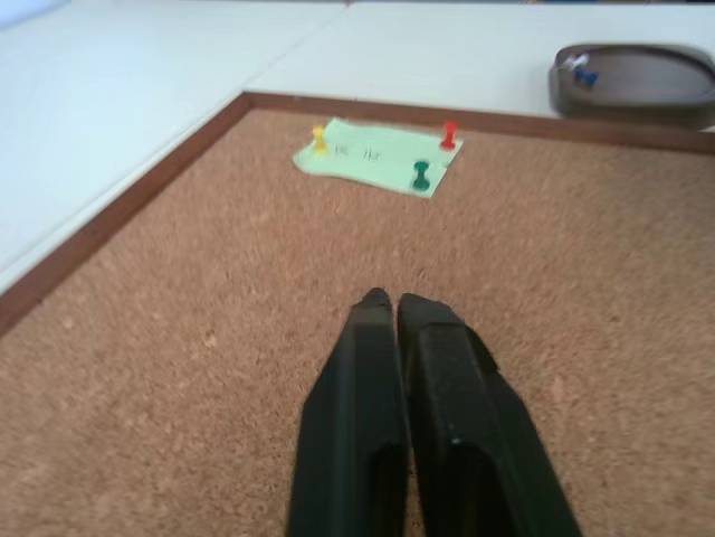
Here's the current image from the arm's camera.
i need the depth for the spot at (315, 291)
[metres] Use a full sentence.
In camera coordinates, the spot at (315, 291) has a depth of 0.162 m.
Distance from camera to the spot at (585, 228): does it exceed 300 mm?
No
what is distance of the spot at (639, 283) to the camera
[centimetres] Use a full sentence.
Relative to the camera, the spot at (639, 283) sits at a depth of 15.1 cm.
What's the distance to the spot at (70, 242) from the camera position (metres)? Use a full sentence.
In camera coordinates, the spot at (70, 242) has a depth of 0.192 m.
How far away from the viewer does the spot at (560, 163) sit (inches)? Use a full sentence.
Measured from the camera, the spot at (560, 163) is 8.0 in away.
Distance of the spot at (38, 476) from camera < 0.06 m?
No
